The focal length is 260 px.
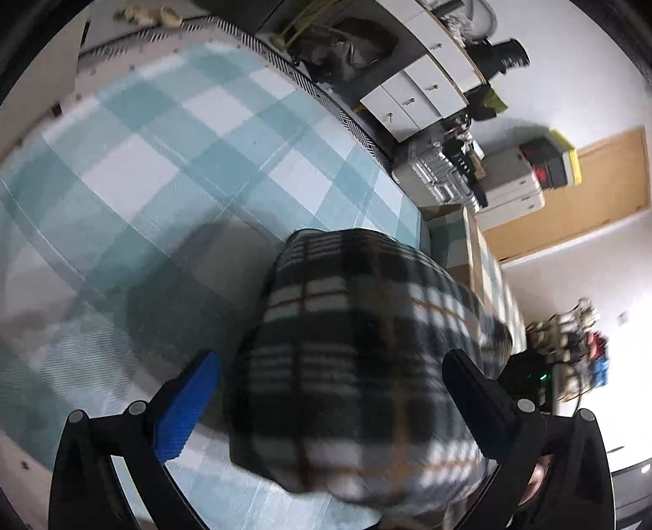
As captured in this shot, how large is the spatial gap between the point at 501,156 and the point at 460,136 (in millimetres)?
618

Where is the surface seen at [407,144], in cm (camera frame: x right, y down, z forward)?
(41.5, -62.6, 120.0)

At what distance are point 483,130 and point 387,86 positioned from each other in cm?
78.7

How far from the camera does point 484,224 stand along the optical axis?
4.496ft

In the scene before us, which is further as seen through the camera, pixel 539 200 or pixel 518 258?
pixel 518 258

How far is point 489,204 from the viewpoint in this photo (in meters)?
1.27

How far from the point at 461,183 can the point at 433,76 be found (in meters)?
0.54

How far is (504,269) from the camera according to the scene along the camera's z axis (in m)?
1.99

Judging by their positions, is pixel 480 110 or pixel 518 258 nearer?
pixel 480 110

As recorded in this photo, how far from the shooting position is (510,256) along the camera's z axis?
1870 millimetres

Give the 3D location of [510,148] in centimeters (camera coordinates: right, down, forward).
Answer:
(124.0, -81.3, 132.5)

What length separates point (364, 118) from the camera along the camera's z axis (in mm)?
1226

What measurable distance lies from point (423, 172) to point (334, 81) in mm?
665

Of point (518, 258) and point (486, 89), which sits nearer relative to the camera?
point (486, 89)

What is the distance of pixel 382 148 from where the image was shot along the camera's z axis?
4.133 feet

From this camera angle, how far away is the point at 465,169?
1.03m

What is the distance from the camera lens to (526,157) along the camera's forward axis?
1208 millimetres
